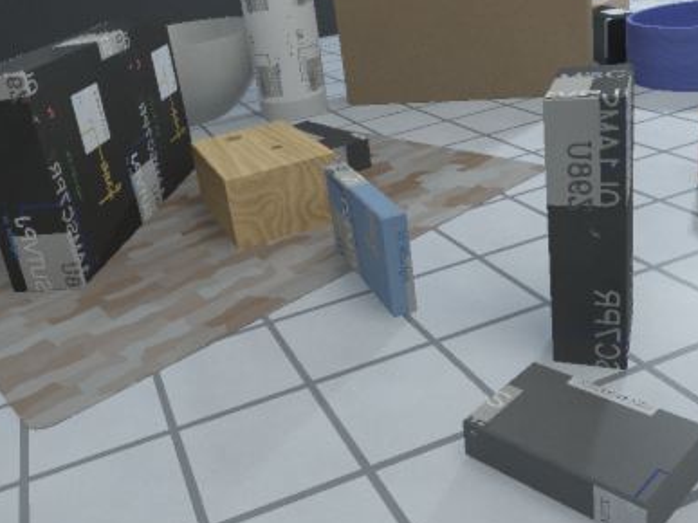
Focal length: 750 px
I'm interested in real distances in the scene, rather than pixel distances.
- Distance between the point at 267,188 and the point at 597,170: 18.3 centimeters
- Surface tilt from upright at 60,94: 0°
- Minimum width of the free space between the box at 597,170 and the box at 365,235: 5.4 centimeters
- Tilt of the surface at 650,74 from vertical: 3°
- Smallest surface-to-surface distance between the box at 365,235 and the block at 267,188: 3.1 centimeters
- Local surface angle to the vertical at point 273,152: 90°
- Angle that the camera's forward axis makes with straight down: 64°
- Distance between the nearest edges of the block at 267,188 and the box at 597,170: 13.7 centimeters
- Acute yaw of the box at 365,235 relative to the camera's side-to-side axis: 71°
